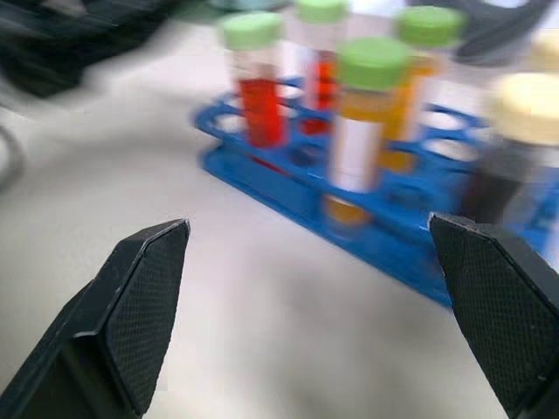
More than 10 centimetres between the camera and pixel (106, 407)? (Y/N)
N.

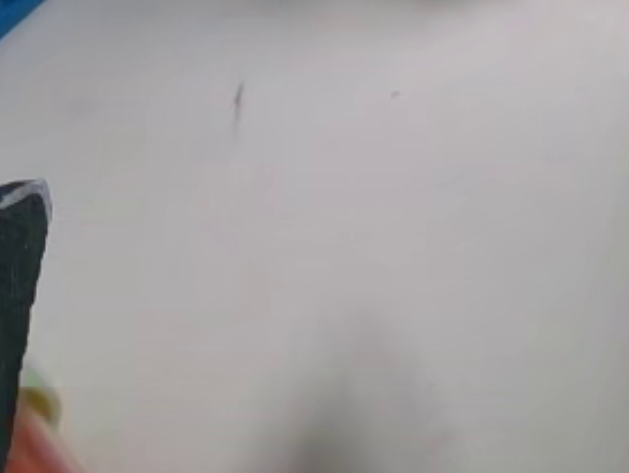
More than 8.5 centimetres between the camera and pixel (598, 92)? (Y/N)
Y.

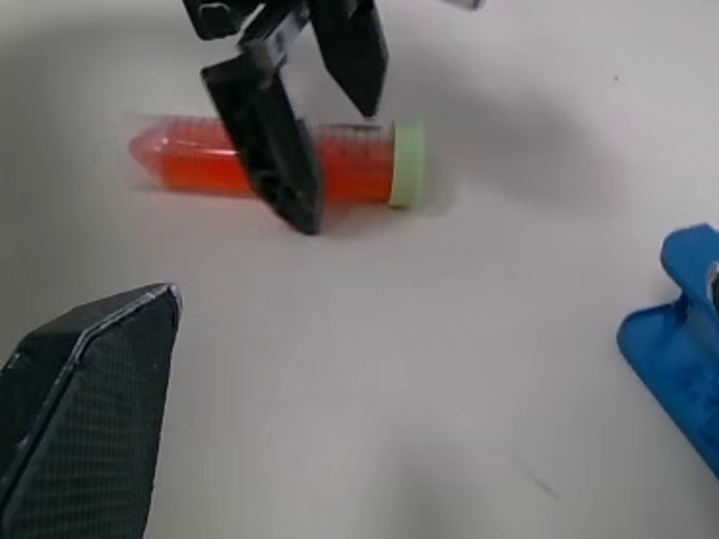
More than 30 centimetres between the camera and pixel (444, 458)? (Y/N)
N.

